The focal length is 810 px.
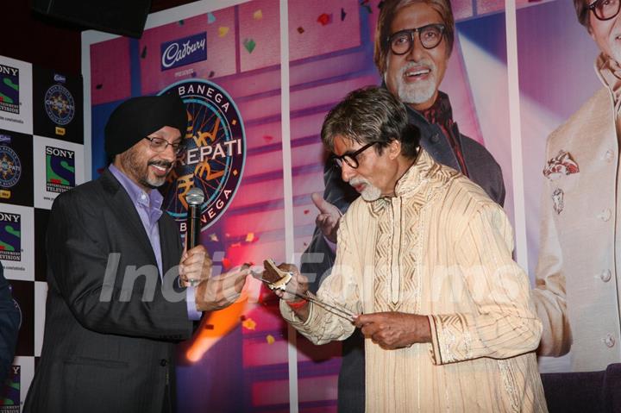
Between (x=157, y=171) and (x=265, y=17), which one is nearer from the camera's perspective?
(x=157, y=171)

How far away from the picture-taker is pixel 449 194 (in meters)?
2.85

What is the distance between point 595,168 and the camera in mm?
4090

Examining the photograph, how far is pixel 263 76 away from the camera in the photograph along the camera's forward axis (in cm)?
533

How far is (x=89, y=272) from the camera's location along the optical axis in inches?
122

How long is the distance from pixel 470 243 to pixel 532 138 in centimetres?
181

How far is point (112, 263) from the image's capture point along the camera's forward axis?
10.5 feet

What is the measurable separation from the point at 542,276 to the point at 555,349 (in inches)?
14.9

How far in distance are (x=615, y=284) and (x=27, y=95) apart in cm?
398

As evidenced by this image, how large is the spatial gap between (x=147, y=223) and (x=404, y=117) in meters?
1.25

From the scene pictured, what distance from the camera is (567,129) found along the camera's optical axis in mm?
4211

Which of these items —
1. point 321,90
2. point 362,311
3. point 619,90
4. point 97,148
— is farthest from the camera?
point 97,148

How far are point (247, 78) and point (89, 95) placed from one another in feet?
4.65

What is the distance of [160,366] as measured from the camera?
3.30 metres

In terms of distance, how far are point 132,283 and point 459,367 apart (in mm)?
1289

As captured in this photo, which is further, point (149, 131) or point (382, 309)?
point (149, 131)

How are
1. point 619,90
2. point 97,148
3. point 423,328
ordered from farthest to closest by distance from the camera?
point 97,148
point 619,90
point 423,328

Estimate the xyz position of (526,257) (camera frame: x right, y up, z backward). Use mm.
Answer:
(1138, -268, -4277)

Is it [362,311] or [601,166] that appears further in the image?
[601,166]

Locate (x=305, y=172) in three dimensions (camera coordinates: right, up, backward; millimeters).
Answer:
(-29, 214, -5035)

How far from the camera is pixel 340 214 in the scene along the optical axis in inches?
191

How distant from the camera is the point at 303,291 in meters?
2.94

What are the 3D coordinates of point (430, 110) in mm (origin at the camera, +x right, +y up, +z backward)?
(691, 550, -4660)
